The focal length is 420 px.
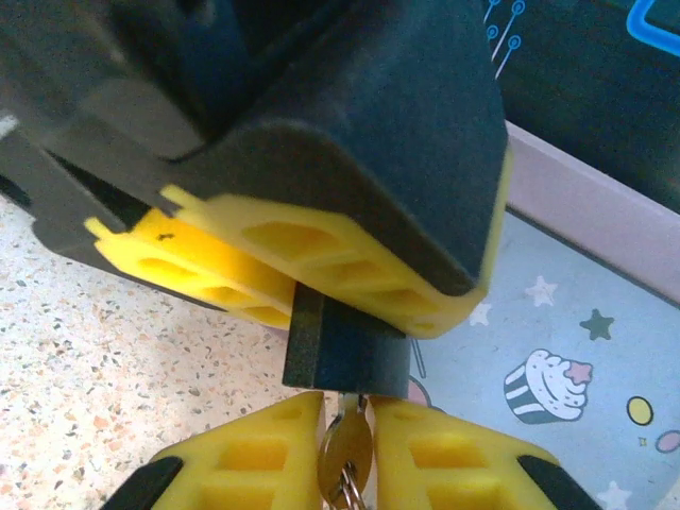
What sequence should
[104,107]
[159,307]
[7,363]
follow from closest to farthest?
[104,107]
[7,363]
[159,307]

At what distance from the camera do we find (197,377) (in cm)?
16.8

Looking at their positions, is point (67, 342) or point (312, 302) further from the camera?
point (67, 342)

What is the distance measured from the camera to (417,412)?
80mm

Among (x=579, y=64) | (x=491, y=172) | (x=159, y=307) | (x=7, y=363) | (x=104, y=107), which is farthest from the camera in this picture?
(x=579, y=64)

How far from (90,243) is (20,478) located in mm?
113

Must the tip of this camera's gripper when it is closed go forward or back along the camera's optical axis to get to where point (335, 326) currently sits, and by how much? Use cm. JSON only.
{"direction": "back", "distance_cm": 2.1}

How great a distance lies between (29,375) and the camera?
0.150 metres

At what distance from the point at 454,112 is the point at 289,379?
49 mm

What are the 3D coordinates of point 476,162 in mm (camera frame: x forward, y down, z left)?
(57, -13, -19)

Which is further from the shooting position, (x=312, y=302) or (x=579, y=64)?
(x=579, y=64)

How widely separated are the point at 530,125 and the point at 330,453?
648 millimetres

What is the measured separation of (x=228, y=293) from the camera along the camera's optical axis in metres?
0.079

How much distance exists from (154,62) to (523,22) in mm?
682

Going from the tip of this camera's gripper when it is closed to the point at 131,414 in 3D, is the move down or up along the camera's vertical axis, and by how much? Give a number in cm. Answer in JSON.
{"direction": "down", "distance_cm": 2.2}

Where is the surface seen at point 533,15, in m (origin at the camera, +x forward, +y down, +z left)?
(0.561, -0.333, -0.262)

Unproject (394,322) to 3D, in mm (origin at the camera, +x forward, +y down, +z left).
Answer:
(79, 12, -10)

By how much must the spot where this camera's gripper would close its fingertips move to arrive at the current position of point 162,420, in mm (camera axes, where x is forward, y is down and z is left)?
(59, 25, 67)

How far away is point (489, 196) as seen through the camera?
0.199 ft

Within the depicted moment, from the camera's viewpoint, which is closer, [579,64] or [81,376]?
[81,376]

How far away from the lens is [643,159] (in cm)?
54.1

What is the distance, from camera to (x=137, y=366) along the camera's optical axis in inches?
6.48

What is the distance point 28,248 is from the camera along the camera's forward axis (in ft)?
0.627

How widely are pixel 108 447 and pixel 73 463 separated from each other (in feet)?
0.034

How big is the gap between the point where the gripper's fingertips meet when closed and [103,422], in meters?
0.103

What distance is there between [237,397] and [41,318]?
0.282ft

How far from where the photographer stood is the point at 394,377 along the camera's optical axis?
85 mm
